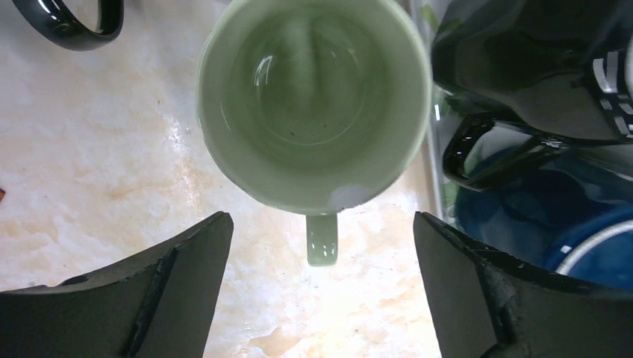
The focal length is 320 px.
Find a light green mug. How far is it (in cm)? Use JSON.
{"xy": [315, 80], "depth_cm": 19.3}
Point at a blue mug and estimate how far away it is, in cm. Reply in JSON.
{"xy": [554, 218], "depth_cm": 15.2}
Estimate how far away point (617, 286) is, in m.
0.154
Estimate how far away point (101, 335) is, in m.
0.062
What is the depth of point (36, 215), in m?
0.215
